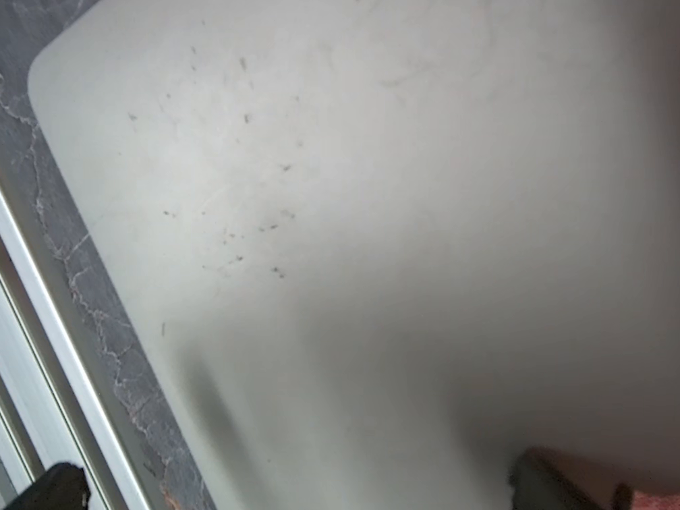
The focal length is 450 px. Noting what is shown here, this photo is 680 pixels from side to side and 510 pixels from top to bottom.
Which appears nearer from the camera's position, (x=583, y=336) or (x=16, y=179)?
(x=583, y=336)

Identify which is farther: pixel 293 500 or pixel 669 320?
pixel 293 500

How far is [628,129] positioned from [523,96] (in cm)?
1.9

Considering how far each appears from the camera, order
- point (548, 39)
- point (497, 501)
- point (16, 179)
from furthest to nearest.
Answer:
point (16, 179)
point (497, 501)
point (548, 39)

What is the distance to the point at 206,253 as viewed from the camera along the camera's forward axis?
11.1 centimetres

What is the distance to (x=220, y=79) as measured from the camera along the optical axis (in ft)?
0.329

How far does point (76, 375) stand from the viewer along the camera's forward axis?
0.481 feet

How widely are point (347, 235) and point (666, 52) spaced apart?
65 millimetres

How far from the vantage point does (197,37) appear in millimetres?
99

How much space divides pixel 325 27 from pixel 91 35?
6.0 centimetres

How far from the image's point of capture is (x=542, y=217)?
9.3 cm

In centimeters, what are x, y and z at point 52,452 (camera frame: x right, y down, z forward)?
(-10.4, 6.6, 15.6)

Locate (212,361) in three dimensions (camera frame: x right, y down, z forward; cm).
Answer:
(-3.4, 2.6, 11.9)

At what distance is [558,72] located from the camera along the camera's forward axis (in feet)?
0.285

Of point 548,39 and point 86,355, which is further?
point 86,355

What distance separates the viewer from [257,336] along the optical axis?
4.48 inches

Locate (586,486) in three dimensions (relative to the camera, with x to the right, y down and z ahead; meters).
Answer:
(0.050, 0.044, 0.103)

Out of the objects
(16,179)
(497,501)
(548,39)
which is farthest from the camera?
(16,179)

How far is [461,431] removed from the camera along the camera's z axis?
0.107 metres

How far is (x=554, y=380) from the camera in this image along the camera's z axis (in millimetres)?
100

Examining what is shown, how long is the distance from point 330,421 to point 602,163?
7.9cm

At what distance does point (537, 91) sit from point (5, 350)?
7.04 inches
